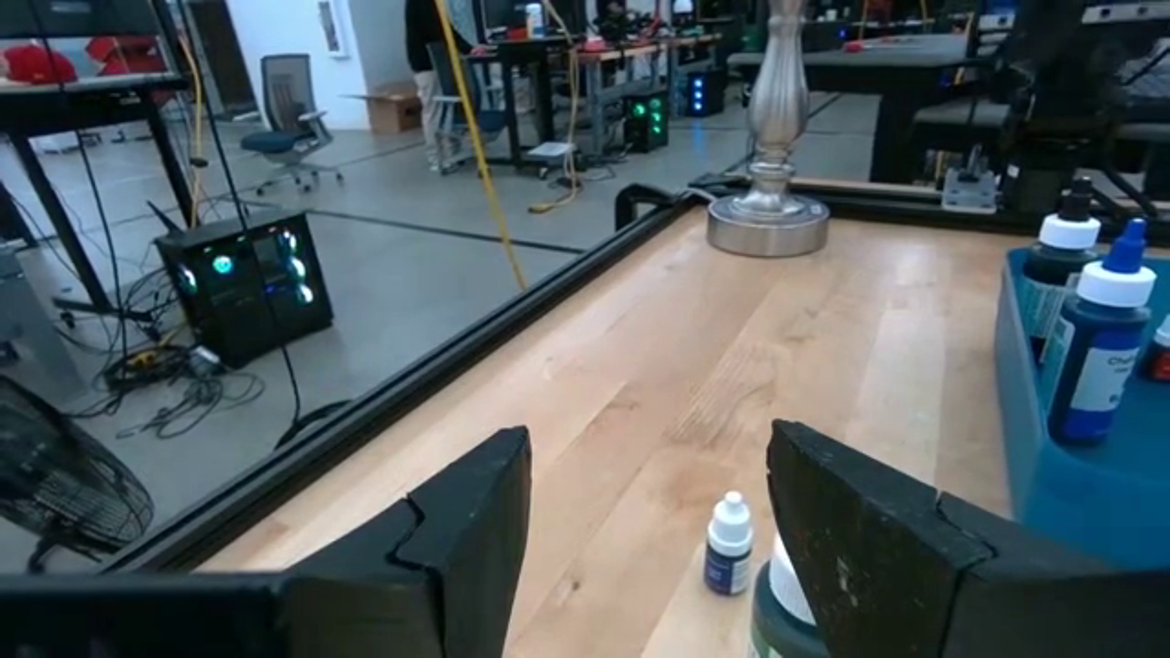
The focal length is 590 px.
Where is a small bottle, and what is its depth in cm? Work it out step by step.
Position in the image: (728, 530)
Edges: (724, 594), (733, 492)
Apparent size = √((733 - 724)² + (594 - 492)²) = 102 px
Real size ≈ 4.3 cm
Distance from the camera = focal length · real size / apparent size = 590 · 4.3 / 102 = 24.9 cm
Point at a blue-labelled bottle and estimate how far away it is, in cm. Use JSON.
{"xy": [1094, 340], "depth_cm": 27.8}
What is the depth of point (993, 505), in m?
0.279
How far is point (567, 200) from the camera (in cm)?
304.8
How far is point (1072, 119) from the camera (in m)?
0.526
